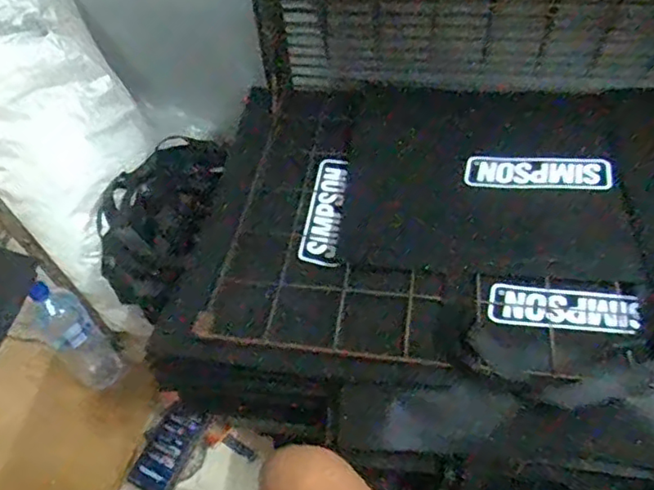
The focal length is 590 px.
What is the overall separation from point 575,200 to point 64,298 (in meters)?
0.927

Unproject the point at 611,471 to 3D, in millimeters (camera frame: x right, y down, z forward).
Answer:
(395, 315, 822)

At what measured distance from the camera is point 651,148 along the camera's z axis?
952 mm

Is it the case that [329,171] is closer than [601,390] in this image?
No

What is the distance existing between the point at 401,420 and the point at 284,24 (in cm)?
76.2

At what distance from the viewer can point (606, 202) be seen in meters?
1.055

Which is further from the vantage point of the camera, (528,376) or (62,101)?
(62,101)

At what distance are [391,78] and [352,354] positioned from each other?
1.949 feet

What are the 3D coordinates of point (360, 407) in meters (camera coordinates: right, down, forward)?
(0.050, 0.239, 0.867)

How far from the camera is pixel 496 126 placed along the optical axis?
1196mm

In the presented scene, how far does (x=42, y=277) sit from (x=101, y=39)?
700 mm

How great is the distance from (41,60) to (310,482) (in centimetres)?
91.3

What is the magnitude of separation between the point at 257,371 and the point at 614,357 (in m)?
0.518

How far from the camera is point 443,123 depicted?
47.44 inches

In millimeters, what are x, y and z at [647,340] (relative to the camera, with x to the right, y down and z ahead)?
(461, 137, 851)

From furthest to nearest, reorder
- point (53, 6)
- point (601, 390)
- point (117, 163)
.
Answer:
1. point (117, 163)
2. point (53, 6)
3. point (601, 390)

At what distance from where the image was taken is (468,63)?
1096 millimetres

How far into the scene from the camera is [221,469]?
3.885 ft

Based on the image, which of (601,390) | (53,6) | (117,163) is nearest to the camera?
(601,390)

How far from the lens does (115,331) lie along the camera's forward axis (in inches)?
48.44

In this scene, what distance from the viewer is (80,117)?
44.58 inches

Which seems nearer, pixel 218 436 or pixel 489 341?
pixel 489 341

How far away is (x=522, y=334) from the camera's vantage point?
86.3 cm
